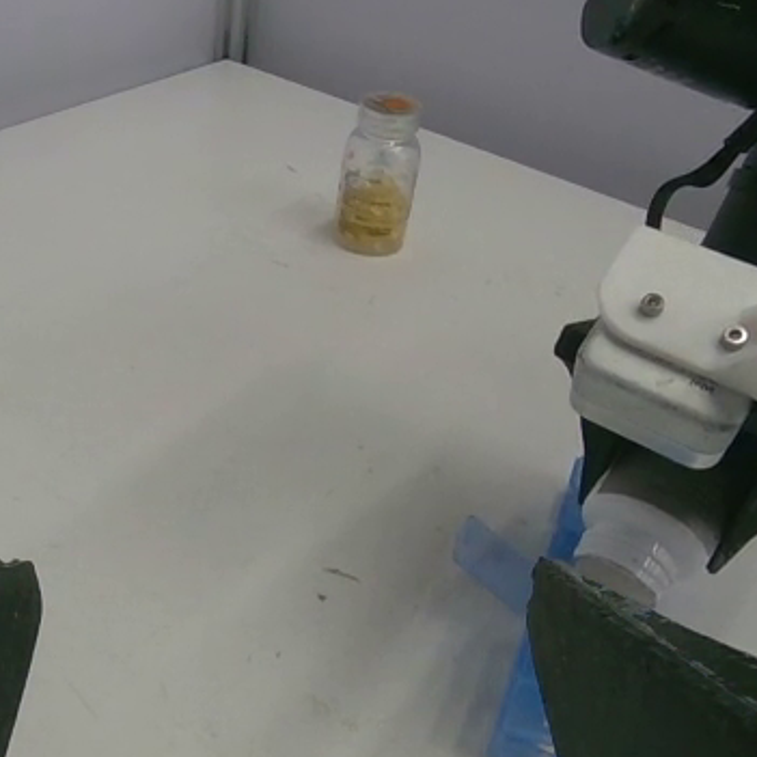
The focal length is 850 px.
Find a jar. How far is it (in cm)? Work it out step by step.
Position in the image: (378, 158)
Endpoints: (371, 252), (389, 94)
Size in pixels = √((389 − 371)² + (252 − 94)²) = 159 px
Real size ≈ 9.9 cm
Depth = focal length × real size ÷ size in pixels = 850 × 9.9 ÷ 159 = 52.9 cm
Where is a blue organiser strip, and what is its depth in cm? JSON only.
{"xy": [522, 745], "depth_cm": 29.9}
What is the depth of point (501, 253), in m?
0.600
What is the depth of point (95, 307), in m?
0.505
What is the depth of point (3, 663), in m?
0.133
